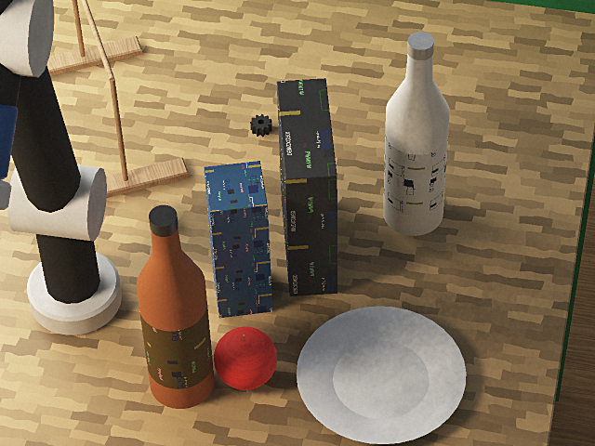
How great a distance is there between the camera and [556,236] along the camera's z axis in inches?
89.20

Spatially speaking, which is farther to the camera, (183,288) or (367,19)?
(367,19)

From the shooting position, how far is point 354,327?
85.22 inches

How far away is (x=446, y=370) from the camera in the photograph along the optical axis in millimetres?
2121

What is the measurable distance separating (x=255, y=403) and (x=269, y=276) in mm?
152

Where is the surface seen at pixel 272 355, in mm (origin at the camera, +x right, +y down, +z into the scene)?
(-28, 153, 2093)

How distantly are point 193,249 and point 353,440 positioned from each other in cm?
34.7

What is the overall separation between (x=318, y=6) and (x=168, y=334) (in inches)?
28.25

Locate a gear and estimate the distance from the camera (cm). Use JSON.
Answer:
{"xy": [261, 125], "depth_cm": 238.0}

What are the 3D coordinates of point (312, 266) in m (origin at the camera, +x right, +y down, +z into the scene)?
(0.018, 0.052, 2.169)

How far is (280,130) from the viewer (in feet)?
7.002

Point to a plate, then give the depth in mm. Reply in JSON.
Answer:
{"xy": [381, 374], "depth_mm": 2128}

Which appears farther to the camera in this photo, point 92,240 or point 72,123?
point 72,123

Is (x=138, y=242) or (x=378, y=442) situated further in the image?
(x=138, y=242)

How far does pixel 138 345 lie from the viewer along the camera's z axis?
2168 millimetres

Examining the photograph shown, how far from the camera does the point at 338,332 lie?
2.159m

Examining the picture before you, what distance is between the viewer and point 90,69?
247.5cm

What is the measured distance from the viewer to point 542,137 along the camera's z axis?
7.797ft

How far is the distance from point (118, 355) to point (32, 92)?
440 mm
